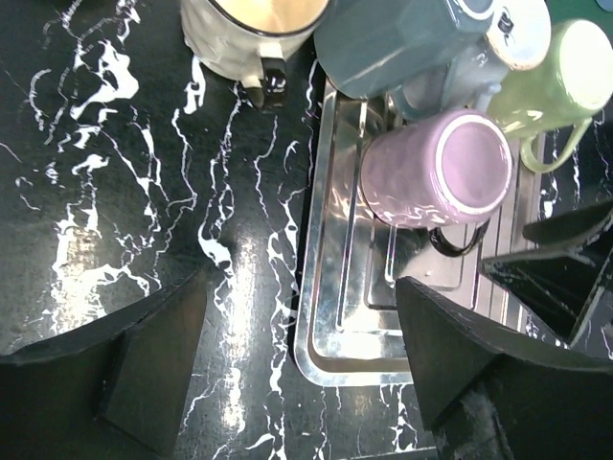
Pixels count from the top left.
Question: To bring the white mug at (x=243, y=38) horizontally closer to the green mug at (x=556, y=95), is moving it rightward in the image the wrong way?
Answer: No.

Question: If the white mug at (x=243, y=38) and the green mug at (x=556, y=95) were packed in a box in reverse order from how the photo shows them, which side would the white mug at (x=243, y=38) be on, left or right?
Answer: Right.

